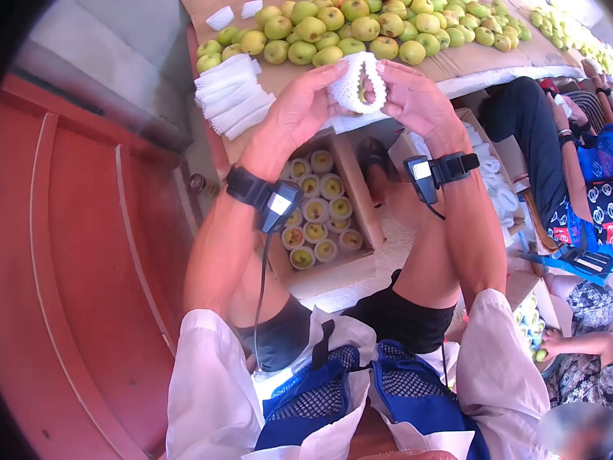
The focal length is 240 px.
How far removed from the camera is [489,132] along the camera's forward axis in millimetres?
529

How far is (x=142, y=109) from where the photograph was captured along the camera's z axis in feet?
2.00

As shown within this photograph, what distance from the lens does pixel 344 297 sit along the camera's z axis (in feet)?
2.63

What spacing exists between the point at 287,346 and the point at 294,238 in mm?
408

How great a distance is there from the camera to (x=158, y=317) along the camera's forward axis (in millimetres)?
479

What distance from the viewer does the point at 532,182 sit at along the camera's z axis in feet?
1.41

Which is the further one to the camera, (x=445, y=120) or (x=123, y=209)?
(x=123, y=209)

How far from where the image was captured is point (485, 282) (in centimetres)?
25.1

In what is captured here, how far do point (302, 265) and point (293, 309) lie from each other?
28.1 cm

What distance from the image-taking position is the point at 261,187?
0.920 ft

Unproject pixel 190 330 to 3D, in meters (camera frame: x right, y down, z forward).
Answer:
(-0.144, 0.119, 0.243)

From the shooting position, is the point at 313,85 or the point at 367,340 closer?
the point at 313,85

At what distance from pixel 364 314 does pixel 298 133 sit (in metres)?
0.39

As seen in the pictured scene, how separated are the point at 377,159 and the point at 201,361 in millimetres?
773

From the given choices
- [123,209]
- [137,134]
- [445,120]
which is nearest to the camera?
[445,120]

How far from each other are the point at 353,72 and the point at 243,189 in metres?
0.20

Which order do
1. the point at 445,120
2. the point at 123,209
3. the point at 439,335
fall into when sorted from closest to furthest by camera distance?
the point at 445,120
the point at 439,335
the point at 123,209

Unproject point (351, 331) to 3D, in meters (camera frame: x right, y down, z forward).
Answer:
(0.090, 0.208, 0.444)

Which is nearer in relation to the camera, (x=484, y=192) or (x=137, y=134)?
(x=484, y=192)

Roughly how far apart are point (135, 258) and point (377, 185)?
0.72m

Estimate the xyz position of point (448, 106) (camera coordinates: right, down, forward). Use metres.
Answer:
(0.177, -0.161, 0.230)

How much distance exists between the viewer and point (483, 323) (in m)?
0.21

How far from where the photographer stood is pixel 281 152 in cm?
28.3
